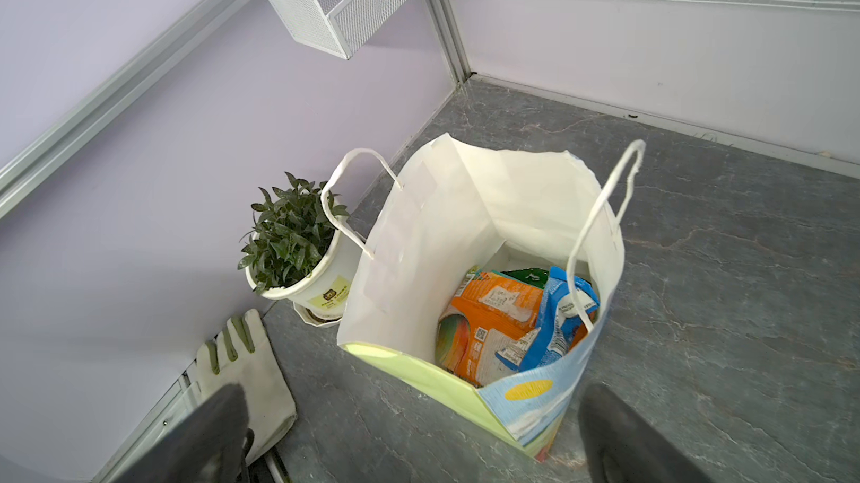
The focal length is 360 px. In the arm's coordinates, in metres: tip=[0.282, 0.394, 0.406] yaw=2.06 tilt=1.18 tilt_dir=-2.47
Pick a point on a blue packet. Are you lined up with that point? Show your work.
Blue packet: pixel (546, 343)
Spot straight below the gripper: (558, 479)
Offset right in the image ≈ 0.024 m (as if seen from straight overhead; perspective puts the point's pixel left of the landing spot)
Offset up in the image ≈ 0.092 m
Image right, in the arm's axes = (cos(yaw), sin(yaw)) = (cos(2.06), sin(2.06)) = (-0.470, 0.883)
Image up, in the arm's axes = (-sin(yaw), cos(yaw)) = (-0.883, -0.470)
Move = offset right × image right + offset up × image up = 0.024 × (-0.470, 0.883) + 0.092 × (-0.883, -0.470) = (-0.093, -0.022) m
Goal = tip + move = (0.282, 0.394) + (-0.093, -0.022) = (0.189, 0.372) m
Distance to move = √((-0.093)² + (-0.022)²) = 0.096 m
Lined up (within 0.02 m)? 0.096 ≥ 0.02, so no
